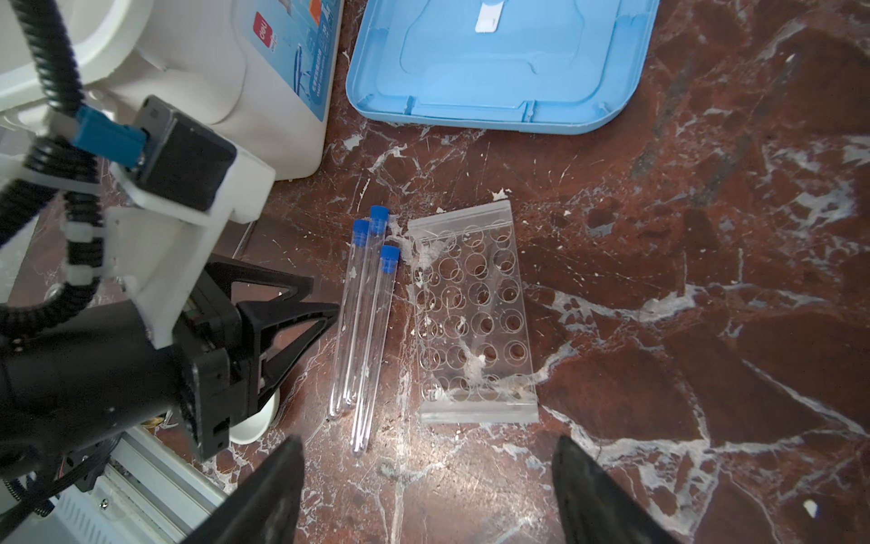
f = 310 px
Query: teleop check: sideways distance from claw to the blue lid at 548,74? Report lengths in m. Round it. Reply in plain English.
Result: Taken left-right from the claw, the blue lid at 548,74 is located 0.10 metres to the right.
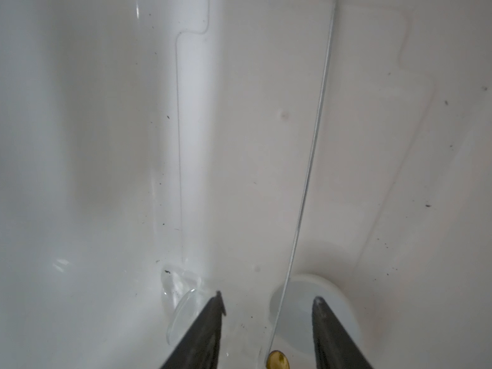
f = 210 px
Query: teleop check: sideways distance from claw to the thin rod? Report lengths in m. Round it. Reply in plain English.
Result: Taken left-right from the claw, the thin rod is located 0.03 metres to the right.
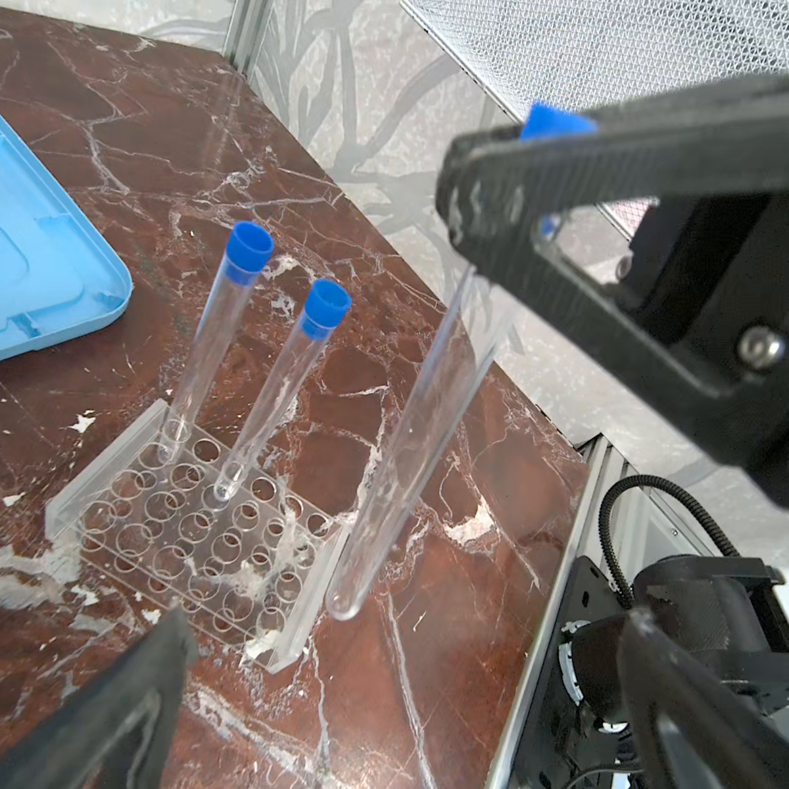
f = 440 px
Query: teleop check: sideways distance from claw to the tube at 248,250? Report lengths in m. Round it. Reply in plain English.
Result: Taken left-right from the claw, the tube at 248,250 is located 0.06 metres to the left.
